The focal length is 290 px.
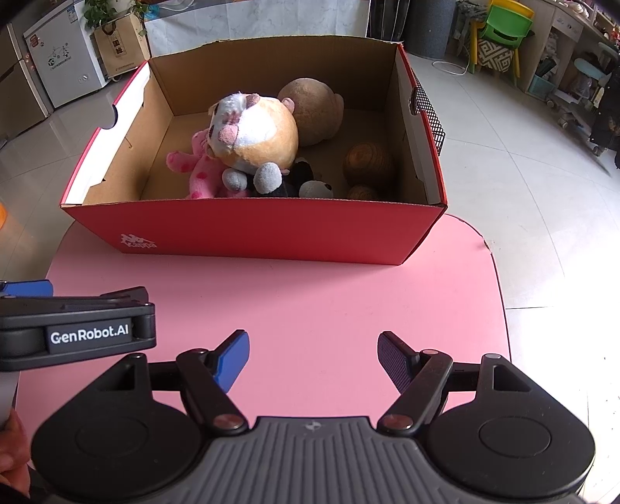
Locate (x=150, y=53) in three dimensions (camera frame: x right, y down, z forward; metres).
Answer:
(-0.906, -1.213, 1.094)

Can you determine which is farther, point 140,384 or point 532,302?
point 532,302

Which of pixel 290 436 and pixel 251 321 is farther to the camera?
pixel 251 321

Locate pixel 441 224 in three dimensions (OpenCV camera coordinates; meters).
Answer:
(0.151, -0.052, 0.309)

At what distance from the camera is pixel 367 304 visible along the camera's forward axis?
264 millimetres

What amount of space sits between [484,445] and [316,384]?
199mm

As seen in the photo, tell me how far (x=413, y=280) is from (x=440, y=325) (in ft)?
0.172

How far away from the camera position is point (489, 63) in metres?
1.120

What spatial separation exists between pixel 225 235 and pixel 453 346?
9.10 inches

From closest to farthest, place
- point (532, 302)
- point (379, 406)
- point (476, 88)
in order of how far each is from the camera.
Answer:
point (379, 406) → point (532, 302) → point (476, 88)

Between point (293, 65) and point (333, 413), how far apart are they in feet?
1.233

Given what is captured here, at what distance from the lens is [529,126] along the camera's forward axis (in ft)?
3.071

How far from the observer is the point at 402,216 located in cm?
18.9

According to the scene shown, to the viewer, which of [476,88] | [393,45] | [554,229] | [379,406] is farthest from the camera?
[476,88]

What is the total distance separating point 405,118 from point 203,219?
210 mm

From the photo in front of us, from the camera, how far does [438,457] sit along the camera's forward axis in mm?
44

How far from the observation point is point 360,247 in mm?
247

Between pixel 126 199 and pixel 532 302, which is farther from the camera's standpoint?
pixel 532 302

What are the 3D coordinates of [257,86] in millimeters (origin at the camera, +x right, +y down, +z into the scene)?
(-71, -241, 321)

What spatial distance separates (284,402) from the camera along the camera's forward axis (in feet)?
0.732

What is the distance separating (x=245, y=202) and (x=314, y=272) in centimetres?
11.8

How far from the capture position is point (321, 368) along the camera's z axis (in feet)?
0.778

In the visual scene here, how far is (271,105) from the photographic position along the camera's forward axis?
241 millimetres
